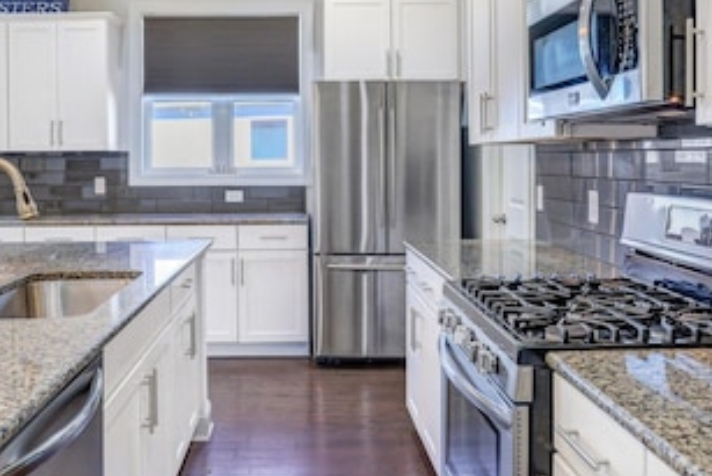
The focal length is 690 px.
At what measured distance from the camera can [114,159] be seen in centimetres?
463

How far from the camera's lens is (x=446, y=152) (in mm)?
4116

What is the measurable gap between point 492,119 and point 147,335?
162 centimetres

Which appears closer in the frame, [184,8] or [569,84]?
[569,84]

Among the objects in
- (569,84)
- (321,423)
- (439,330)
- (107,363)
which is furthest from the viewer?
(321,423)

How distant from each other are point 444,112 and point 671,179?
217 cm

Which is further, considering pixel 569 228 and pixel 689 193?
pixel 569 228

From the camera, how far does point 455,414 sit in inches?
76.5

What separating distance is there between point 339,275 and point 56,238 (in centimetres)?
176

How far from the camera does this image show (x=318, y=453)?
3.00 metres

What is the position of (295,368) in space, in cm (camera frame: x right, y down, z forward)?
(-38, 76, 419)

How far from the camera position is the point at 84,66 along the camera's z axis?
421cm

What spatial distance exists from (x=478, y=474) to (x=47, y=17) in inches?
152

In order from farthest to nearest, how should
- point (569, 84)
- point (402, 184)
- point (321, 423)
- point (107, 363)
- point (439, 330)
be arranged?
point (402, 184) > point (321, 423) > point (439, 330) > point (569, 84) > point (107, 363)

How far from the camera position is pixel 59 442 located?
123 centimetres

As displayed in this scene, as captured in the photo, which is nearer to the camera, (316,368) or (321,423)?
(321,423)

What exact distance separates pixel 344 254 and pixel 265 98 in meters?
1.31

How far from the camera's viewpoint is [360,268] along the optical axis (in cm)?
415

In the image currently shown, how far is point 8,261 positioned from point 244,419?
4.60ft

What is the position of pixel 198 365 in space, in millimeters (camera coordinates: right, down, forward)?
(-683, 535, 2967)

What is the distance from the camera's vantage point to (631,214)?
83.1 inches

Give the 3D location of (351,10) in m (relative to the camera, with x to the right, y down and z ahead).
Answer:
(-0.04, -1.39, 4.09)

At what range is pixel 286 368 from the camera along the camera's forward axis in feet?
13.8
